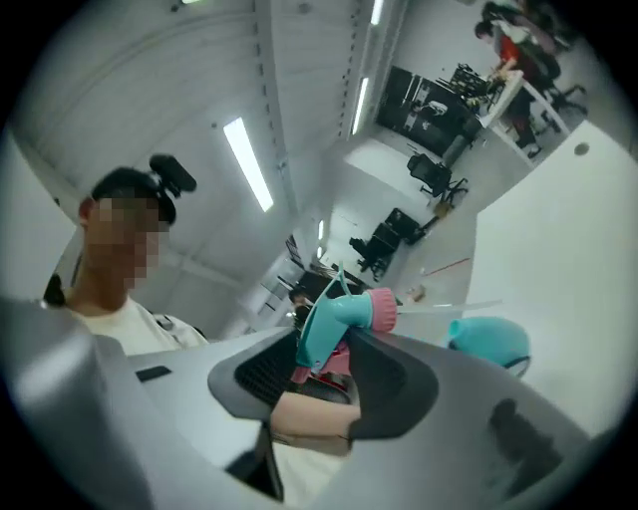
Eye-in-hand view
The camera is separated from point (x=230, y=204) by 200cm.
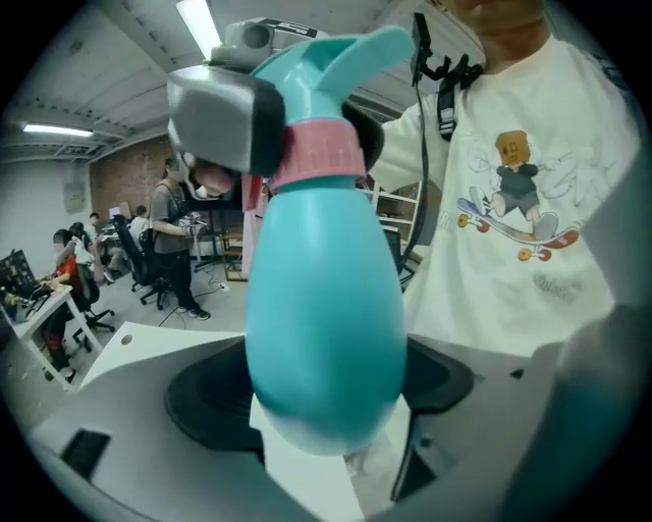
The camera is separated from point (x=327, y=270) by 6cm.
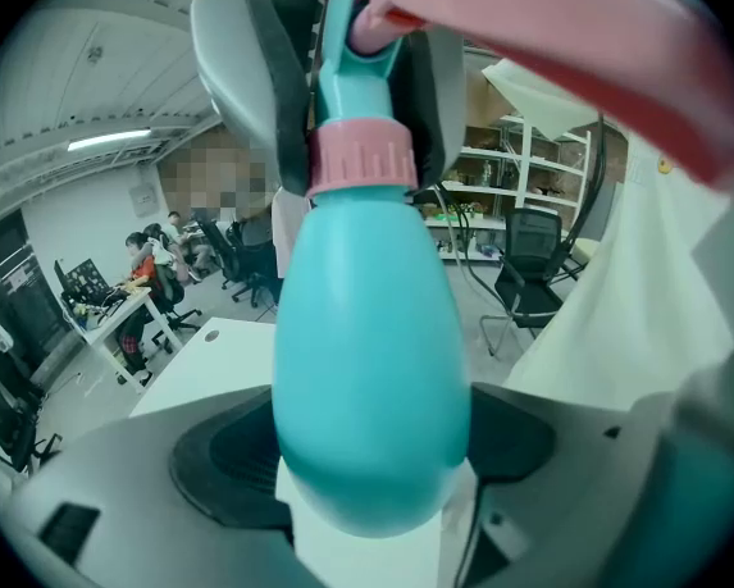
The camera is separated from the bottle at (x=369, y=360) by 6cm.
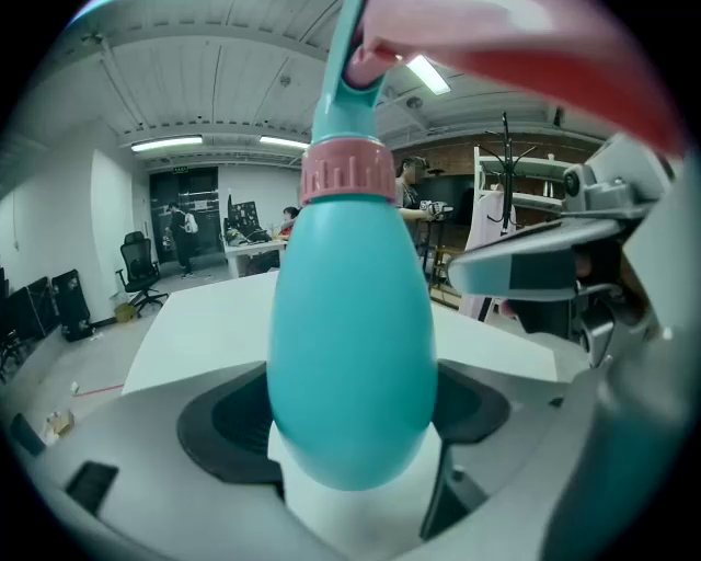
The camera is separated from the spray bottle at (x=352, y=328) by 6cm.
